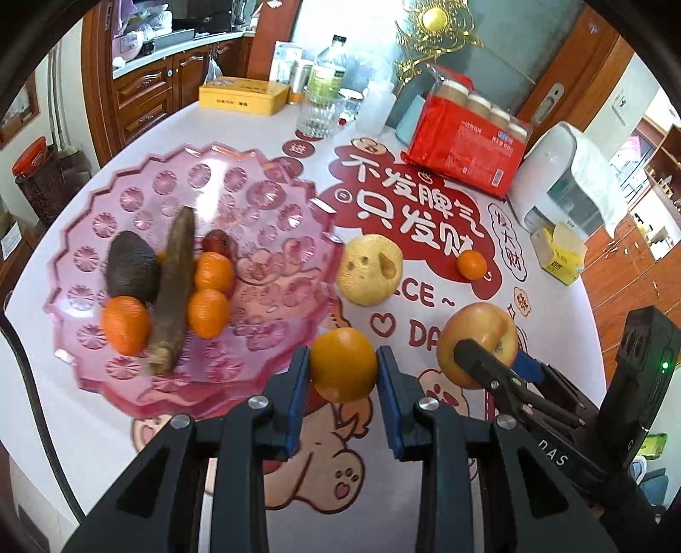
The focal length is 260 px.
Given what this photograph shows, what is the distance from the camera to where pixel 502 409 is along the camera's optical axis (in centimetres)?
11.3

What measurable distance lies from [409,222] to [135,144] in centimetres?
49.8

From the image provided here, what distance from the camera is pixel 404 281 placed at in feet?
1.016

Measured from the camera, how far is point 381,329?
0.268 m

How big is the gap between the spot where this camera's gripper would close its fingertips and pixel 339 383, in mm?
28

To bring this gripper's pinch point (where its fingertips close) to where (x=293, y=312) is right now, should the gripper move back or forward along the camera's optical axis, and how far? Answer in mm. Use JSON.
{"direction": "forward", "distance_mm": 64}

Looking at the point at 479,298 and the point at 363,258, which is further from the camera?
the point at 479,298

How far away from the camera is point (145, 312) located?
0.153 metres

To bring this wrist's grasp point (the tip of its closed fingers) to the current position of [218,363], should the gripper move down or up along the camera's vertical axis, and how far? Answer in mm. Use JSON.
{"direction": "down", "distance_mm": 20}

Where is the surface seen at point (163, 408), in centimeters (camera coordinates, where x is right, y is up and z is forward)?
(-10.4, -7.1, 11.7)

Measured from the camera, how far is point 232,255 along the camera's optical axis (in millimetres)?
256

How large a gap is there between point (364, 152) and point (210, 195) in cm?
31.2

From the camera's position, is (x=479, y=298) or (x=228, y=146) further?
(x=479, y=298)

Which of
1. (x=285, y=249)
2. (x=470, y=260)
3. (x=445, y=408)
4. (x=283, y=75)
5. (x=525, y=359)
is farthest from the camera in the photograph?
(x=283, y=75)

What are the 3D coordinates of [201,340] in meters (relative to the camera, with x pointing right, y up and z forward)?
(-0.114, -0.043, 0.193)

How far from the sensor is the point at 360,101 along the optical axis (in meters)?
0.460

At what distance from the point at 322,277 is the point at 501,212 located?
531 millimetres

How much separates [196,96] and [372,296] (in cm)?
182.8

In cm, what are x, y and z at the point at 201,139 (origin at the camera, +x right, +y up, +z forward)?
(-23.5, 25.3, 34.7)

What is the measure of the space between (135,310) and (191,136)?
1.188 ft

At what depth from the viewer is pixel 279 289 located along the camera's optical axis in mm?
224

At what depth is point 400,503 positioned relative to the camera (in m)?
0.179

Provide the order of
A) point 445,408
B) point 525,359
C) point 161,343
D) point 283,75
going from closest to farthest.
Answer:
1. point 445,408
2. point 161,343
3. point 525,359
4. point 283,75

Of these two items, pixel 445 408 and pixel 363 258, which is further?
pixel 363 258

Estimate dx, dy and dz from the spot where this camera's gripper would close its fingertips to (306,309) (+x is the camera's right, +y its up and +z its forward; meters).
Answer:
(-0.023, 0.019, 0.057)

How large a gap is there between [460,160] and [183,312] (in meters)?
0.528

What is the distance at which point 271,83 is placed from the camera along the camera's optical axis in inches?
17.18
